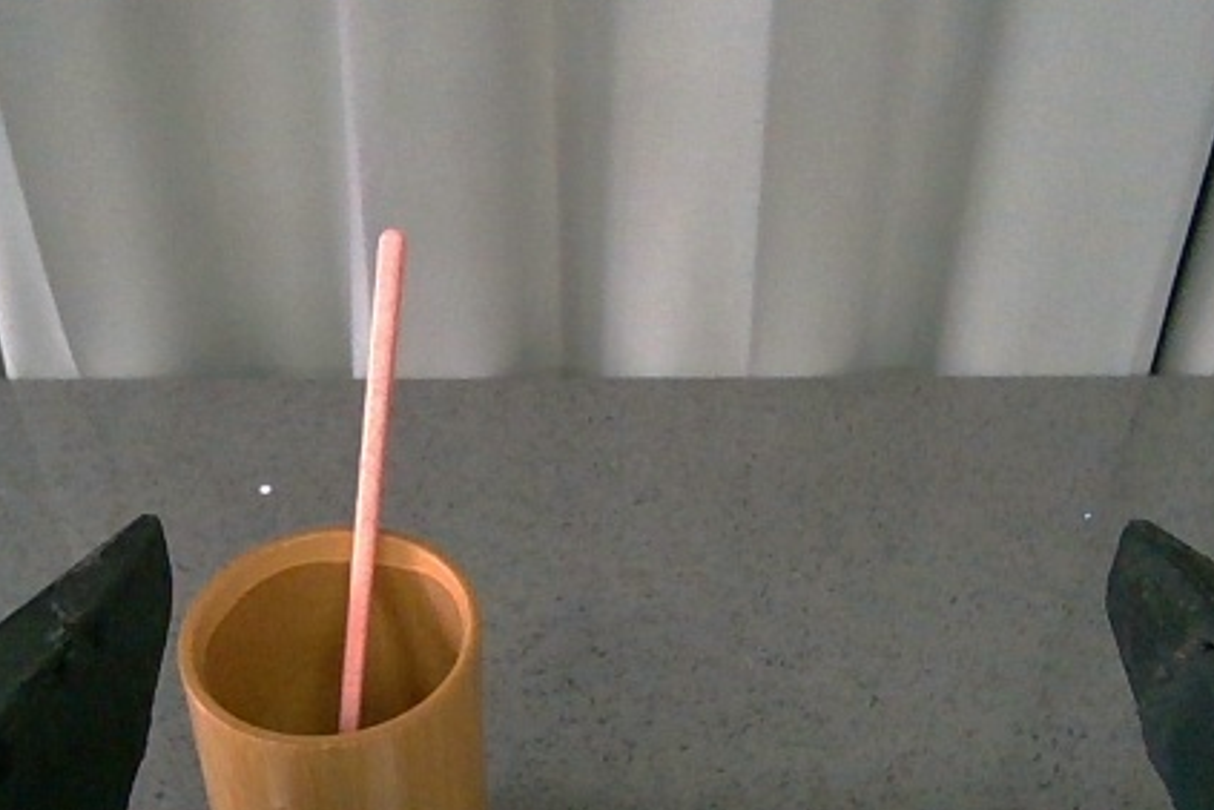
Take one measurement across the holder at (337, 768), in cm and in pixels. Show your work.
Physical size: about 7.2 cm
Edge pixels: (199, 753), (480, 745)
Apparent size = sqrt((480 - 199)^2 + (753 - 745)^2) = 281 px
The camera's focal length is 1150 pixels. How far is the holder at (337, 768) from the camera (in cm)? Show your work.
Distance from the camera = focal length * physical size / apparent size = 1150 * 7.2 / 281 = 29.5 cm
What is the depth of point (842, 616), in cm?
48.3
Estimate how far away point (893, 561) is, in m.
0.510
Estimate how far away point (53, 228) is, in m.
0.596
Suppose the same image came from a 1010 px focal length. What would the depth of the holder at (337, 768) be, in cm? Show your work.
Distance from the camera = focal length * physical size / apparent size = 1010 * 7.2 / 281 = 25.9 cm
